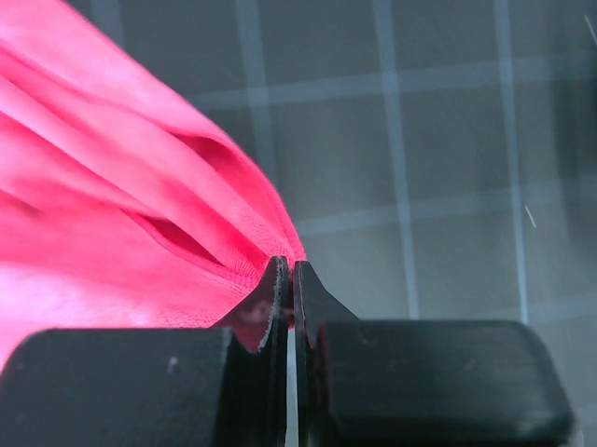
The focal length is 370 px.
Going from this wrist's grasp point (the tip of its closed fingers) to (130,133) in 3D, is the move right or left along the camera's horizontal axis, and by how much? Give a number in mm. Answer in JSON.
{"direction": "left", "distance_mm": 94}

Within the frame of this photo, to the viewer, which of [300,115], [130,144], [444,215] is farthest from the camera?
[444,215]

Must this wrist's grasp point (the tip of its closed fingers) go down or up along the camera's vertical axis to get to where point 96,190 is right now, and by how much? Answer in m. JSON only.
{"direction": "up", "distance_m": 0.039}

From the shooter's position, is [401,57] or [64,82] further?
[401,57]

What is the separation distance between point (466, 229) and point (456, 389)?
0.32 m

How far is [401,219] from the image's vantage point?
0.31 metres

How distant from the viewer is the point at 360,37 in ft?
0.97

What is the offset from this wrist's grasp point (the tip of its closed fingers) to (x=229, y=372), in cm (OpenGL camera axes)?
(-0.4, 0.2, 10.9)

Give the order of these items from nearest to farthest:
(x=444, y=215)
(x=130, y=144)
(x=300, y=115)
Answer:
(x=130, y=144), (x=300, y=115), (x=444, y=215)

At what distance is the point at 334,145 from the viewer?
0.30 meters

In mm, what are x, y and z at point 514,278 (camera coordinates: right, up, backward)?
(194, -48, -327)

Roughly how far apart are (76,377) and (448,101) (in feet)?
1.10

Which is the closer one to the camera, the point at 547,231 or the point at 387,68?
the point at 387,68

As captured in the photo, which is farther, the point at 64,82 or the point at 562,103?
the point at 562,103

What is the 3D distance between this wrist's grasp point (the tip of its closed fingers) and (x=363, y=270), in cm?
17.0

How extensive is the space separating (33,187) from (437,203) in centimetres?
29.3

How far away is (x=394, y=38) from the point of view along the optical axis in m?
0.30

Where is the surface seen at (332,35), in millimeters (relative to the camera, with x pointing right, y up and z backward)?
(27, 153, -292)

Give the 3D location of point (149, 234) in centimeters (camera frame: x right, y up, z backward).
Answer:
(-9.0, -0.5, -21.9)

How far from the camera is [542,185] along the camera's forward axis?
324 millimetres

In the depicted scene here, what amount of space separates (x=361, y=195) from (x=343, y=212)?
0.02 m

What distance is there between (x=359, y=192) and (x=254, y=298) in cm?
21.6

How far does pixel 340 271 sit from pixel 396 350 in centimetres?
27.6

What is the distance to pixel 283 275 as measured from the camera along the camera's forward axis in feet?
0.42

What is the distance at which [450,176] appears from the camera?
0.31m

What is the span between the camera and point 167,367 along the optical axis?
32mm

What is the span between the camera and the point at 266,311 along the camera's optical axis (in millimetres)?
92
